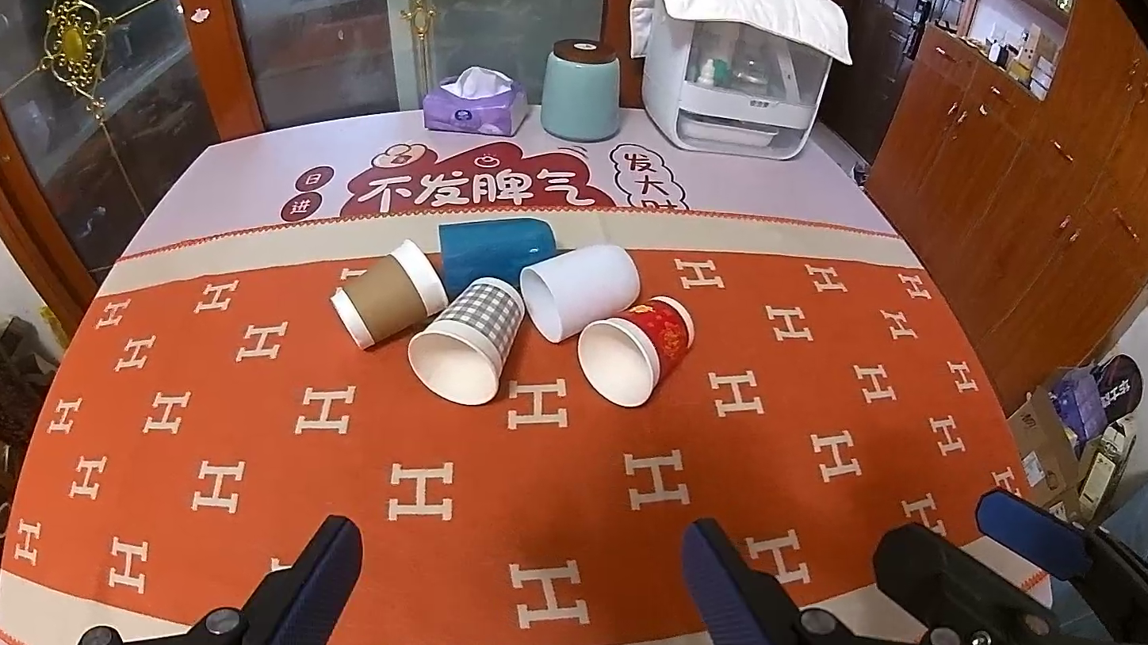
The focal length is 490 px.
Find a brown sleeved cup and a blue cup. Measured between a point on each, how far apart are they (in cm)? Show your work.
Brown sleeved cup: pixel (388, 302), depth ~ 39.0 cm
Blue cup: pixel (495, 246), depth ~ 41.8 cm
Offset in the image plane ~ 10.2 cm
Depth offset = 41.8 - 39.0 = 2.8 cm
Straight-line distance = sqrt(offset in the image plane**2 + depth offset**2) = sqrt(10.2**2 + 2.8**2) = 10.6 cm
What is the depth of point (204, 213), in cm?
56.0
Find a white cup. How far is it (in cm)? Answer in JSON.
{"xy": [578, 290], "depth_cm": 39.7}
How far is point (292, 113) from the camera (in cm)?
71.3
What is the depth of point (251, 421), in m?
0.38
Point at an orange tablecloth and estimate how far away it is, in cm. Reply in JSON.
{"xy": [457, 522], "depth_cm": 33.8}
